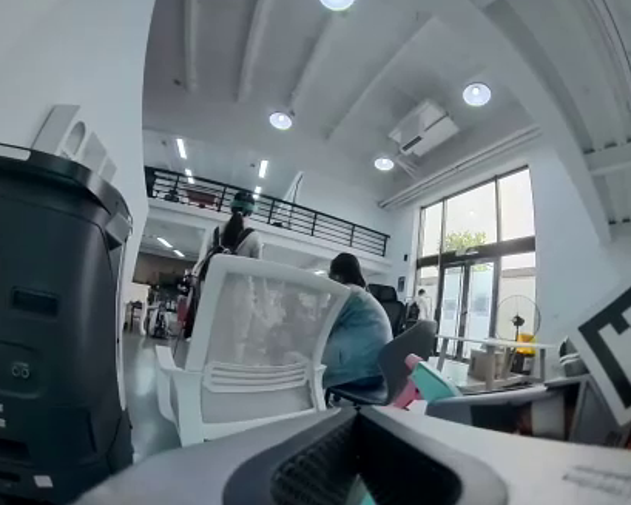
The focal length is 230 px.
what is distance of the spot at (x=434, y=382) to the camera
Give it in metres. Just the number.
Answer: 0.17
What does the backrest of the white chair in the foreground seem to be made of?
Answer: Mesh in a plastic frame
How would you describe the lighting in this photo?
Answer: Daylight from the tall windows and several ceiling lamps light the room, with the windows looking very bright.
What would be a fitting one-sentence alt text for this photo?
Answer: A wide-angle view of a high-ceilinged workspace with people near a white office chair and a railed upper level behind them.
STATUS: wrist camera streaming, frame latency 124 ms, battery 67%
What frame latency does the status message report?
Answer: 124 ms
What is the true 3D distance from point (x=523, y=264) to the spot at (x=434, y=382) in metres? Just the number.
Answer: 4.61
